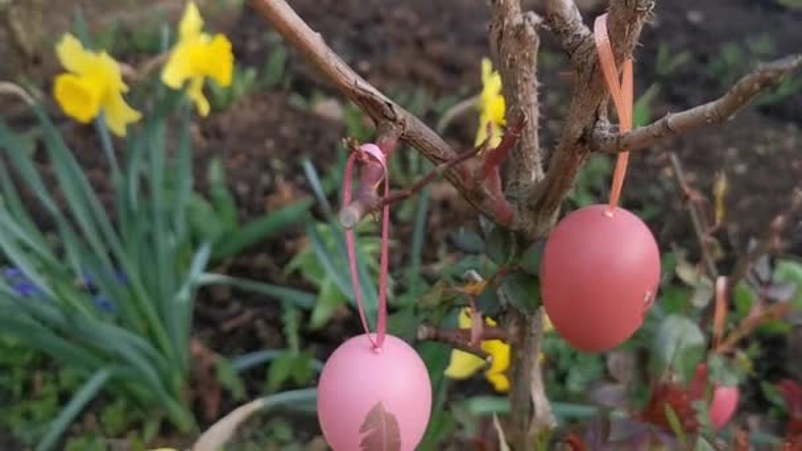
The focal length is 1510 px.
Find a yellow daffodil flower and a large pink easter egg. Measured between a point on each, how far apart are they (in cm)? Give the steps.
Yellow daffodil flower: pixel (475, 363), depth ≈ 86.8 cm
Large pink easter egg: pixel (599, 276), depth ≈ 65.8 cm
Difference across the image ≈ 7.2 cm
Depth difference = 86.8 − 65.8 = 21.0 cm
Total distance = √(difference across the image² + depth difference²) = √(7.2² + 21.0²) = 22.2 cm
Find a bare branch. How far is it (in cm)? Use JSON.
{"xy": [377, 202], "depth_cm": 58.3}
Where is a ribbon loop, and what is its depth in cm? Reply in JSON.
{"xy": [385, 244], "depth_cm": 63.1}
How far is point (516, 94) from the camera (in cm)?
71.1
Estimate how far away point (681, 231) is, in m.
1.287
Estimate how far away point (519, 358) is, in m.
0.801
